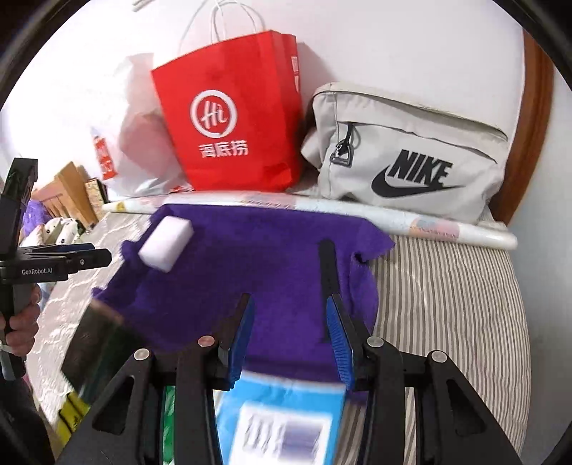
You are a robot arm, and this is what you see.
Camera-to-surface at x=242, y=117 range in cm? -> 28.6
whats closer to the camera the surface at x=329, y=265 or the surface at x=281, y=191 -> surface at x=329, y=265
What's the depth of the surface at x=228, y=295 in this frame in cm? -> 25.1
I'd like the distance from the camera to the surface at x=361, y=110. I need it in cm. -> 24.9
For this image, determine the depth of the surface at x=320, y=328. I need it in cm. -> 21.4
